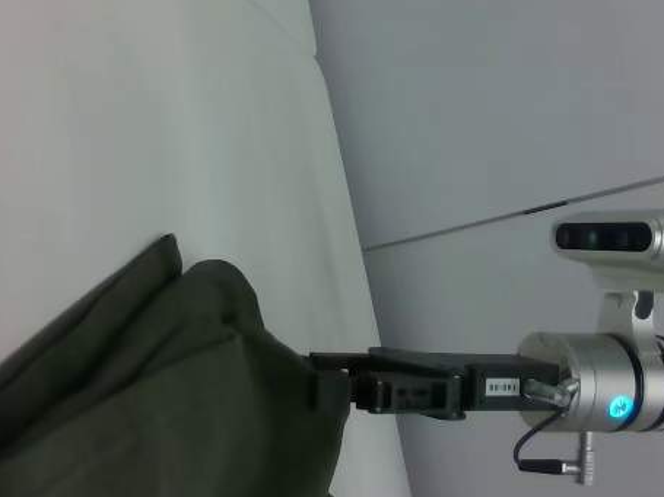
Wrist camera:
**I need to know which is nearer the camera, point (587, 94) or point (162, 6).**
point (162, 6)

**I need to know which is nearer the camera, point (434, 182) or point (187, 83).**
point (187, 83)

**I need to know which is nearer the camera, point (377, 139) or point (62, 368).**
point (62, 368)

